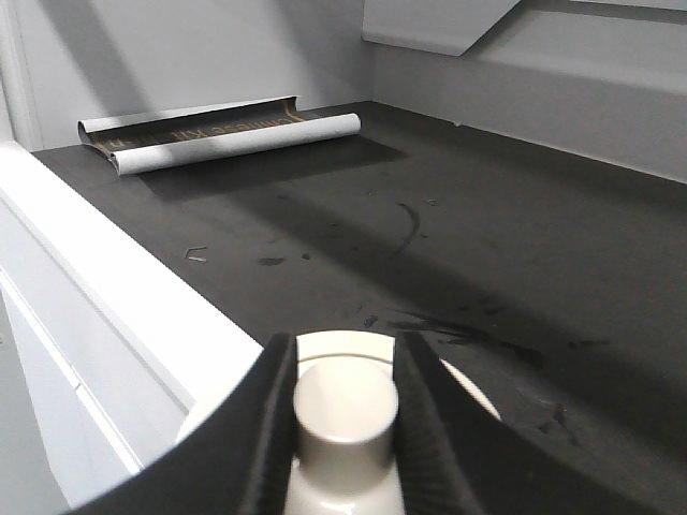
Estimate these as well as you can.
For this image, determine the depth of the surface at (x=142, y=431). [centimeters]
47.6
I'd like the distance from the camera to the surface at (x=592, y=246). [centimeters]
60.7
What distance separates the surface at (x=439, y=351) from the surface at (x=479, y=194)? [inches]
14.4
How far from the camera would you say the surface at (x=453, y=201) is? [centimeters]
70.9
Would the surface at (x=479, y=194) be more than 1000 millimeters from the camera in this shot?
nope
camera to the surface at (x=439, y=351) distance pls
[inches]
16.7
